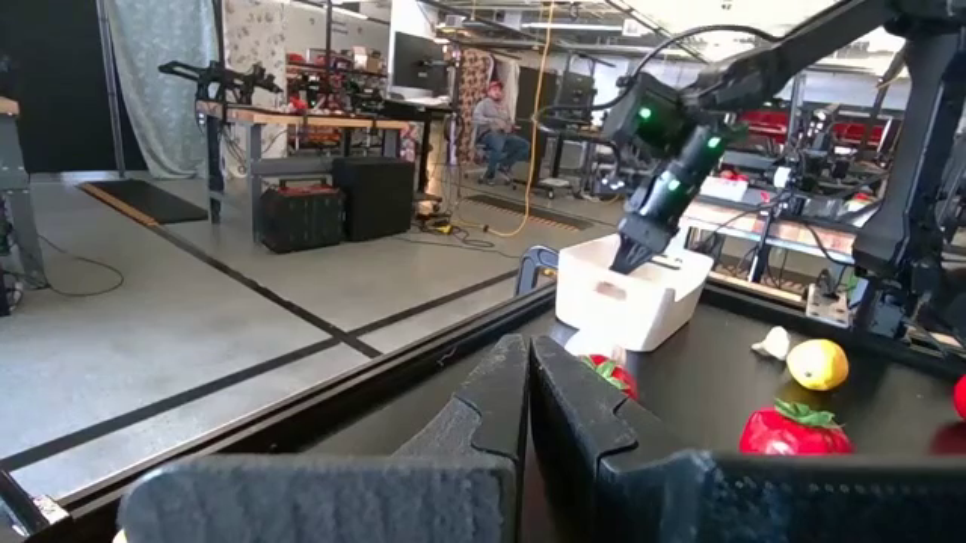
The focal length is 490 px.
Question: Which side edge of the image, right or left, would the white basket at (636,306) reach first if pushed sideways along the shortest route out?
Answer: right

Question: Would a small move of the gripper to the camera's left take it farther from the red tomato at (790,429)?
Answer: yes

